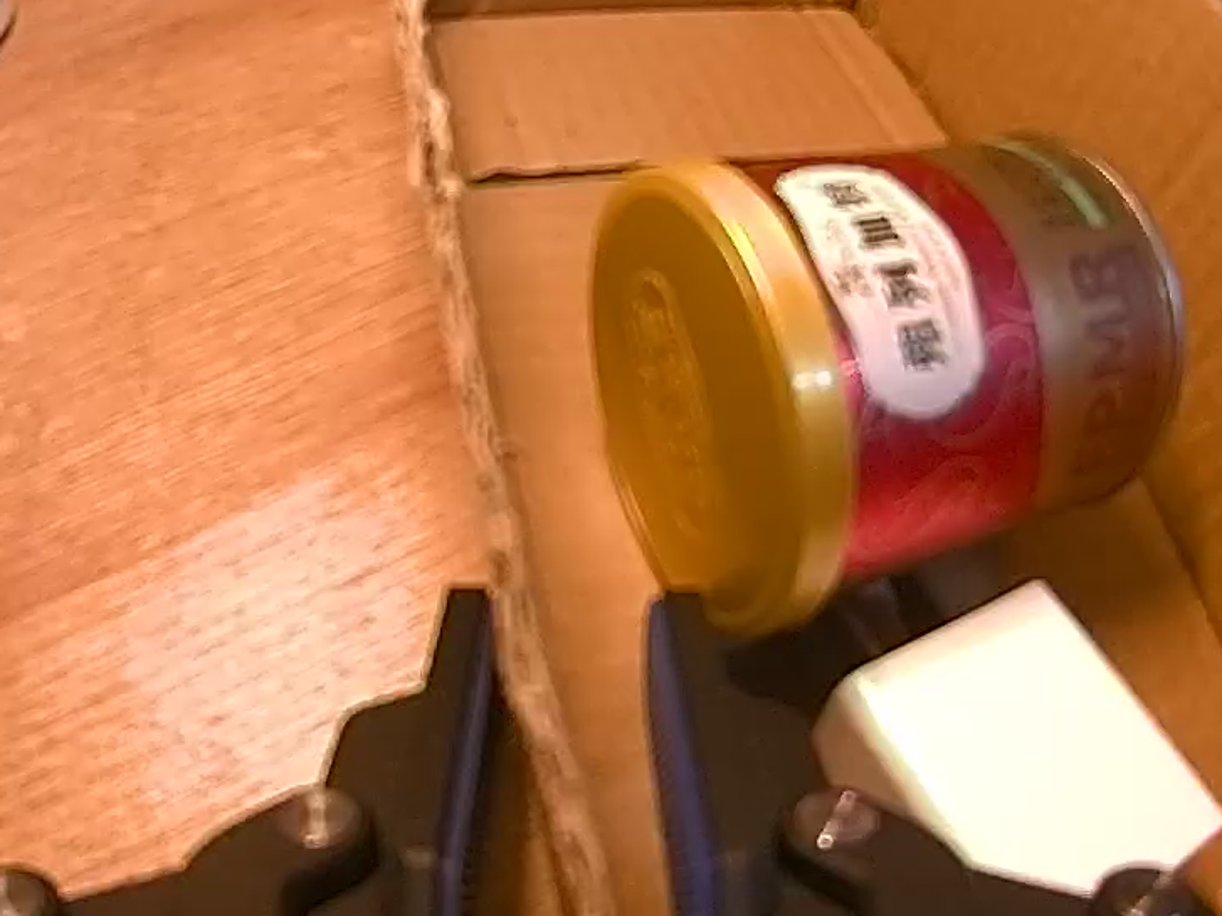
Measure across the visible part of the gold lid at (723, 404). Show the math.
Real size ≈ 5.2 cm
Edge pixels: (687, 164), (758, 633)
Apparent size = √((758 - 687)² + (633 - 164)²) = 474 px
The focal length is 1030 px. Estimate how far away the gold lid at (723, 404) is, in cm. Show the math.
Depth = focal length · real size / apparent size = 1030 · 5.2 / 474 = 11.3 cm
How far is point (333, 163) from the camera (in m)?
0.189
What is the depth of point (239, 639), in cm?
12.8
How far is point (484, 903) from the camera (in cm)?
11.2
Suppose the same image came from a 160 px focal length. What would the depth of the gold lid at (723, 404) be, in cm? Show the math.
Depth = focal length · real size / apparent size = 160 · 5.2 / 474 = 1.8 cm
